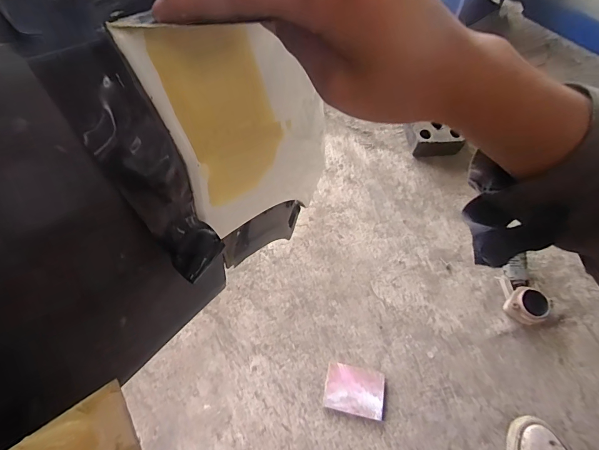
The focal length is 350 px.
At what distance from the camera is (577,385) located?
0.664 metres

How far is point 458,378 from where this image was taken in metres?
0.670

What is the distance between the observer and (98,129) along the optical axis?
0.503 feet

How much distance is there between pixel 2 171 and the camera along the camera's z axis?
0.131 metres

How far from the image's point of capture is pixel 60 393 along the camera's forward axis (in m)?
0.184

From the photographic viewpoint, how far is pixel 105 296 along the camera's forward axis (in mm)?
189

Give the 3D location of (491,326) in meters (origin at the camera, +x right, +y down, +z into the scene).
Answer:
(0.381, 0.200, 0.718)

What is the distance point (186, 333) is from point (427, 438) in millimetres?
475

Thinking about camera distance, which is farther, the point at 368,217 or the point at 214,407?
the point at 368,217

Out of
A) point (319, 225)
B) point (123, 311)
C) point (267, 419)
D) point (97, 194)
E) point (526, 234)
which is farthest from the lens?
point (319, 225)

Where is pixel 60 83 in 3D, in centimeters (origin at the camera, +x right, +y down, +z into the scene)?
(-9.7, -5.7, 14.0)

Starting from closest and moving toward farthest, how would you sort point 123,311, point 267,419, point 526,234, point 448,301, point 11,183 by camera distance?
point 11,183
point 123,311
point 526,234
point 267,419
point 448,301

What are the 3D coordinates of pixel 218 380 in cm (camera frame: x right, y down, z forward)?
(-15.2, 29.0, 67.6)

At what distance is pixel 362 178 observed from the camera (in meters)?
0.925

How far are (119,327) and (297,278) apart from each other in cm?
57.9

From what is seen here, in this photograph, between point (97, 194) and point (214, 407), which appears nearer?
point (97, 194)

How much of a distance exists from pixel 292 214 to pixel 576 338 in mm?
633

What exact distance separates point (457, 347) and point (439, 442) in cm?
16.8

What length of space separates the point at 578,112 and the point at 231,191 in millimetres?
208

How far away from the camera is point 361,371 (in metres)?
0.664

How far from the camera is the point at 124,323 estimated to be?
211mm

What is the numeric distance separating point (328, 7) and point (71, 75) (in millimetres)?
108

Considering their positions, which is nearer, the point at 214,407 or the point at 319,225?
the point at 214,407
